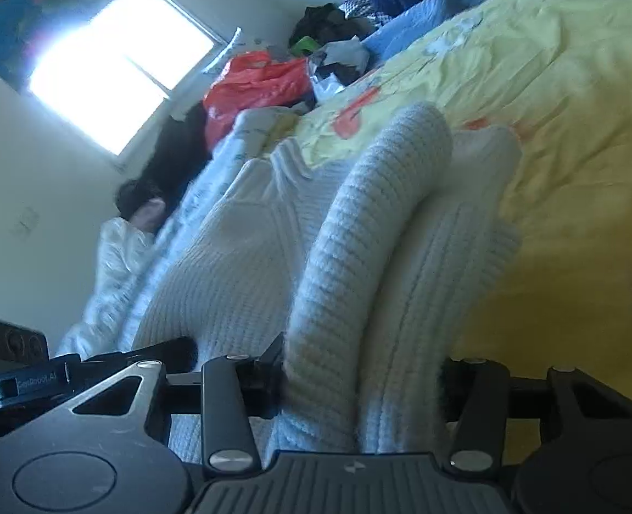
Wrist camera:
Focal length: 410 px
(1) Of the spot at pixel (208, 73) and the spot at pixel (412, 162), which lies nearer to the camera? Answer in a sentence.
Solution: Checking the spot at pixel (208, 73) against the spot at pixel (412, 162), the one with less depth is the spot at pixel (412, 162).
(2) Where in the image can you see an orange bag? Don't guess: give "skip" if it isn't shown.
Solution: (254, 84)
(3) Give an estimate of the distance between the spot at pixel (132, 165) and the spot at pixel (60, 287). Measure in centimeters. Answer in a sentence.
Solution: The distance from the spot at pixel (132, 165) to the spot at pixel (60, 287) is 79.0cm.
